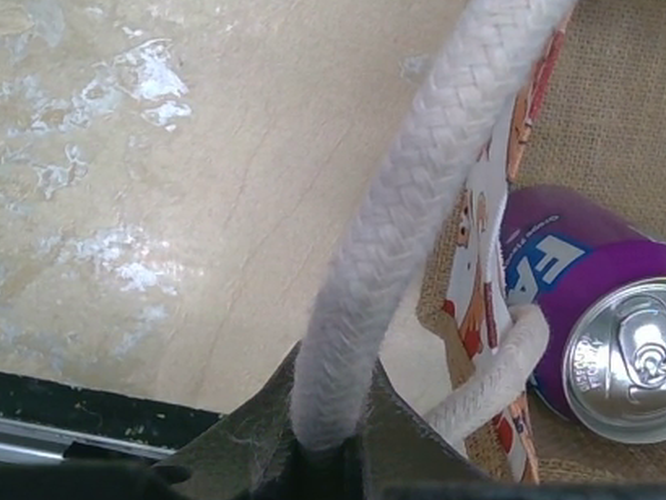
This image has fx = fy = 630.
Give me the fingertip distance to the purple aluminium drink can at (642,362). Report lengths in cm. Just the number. 9.3
